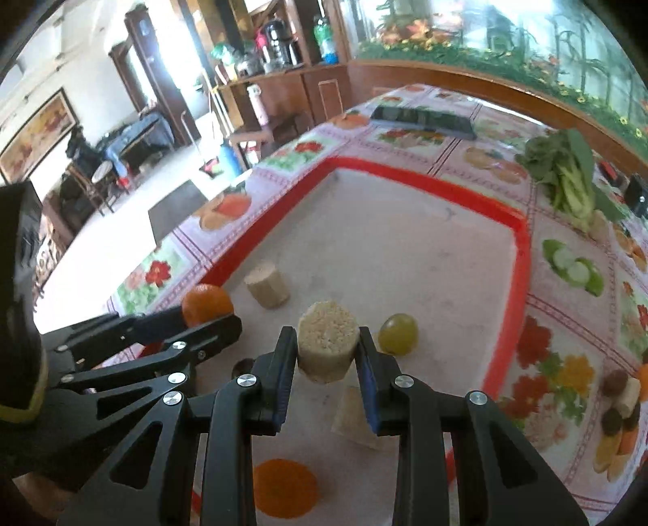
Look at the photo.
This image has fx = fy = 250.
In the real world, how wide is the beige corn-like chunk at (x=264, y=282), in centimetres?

around 2.5 centimetres

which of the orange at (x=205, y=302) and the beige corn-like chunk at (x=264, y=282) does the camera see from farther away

the beige corn-like chunk

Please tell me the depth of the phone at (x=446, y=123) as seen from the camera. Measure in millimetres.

around 294 millimetres

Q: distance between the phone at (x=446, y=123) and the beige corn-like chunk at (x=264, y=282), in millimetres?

around 347 millimetres

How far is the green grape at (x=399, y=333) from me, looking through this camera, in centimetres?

around 13.3 centimetres

